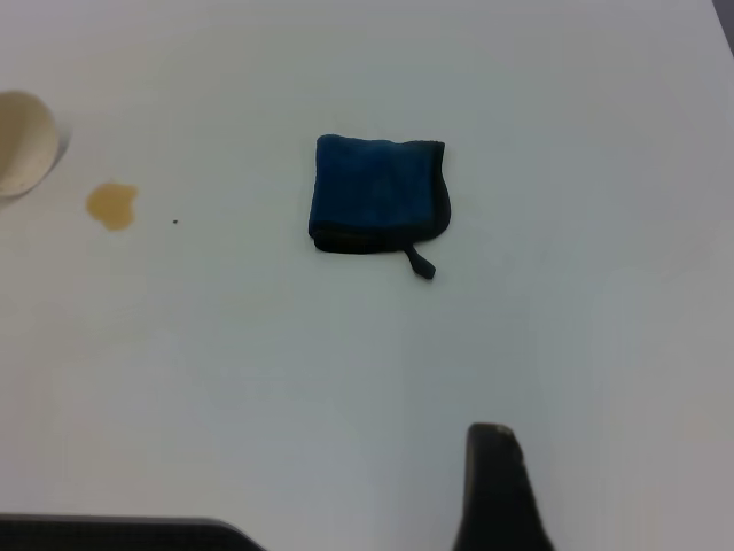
> Which of these is closer to the viewer: pixel x=600, y=339 or pixel x=703, y=533?
Pixel x=703, y=533
> Could you estimate how far pixel x=593, y=296 is from the camera?
21.5 in
> For this image, determine the depth of pixel x=219, y=229.
23.1 in
> How much distance lies between pixel x=219, y=229 and pixel x=593, y=296, point to point?
12.1 in
> Is the camera more than 10 in away from pixel x=567, y=156?
Yes
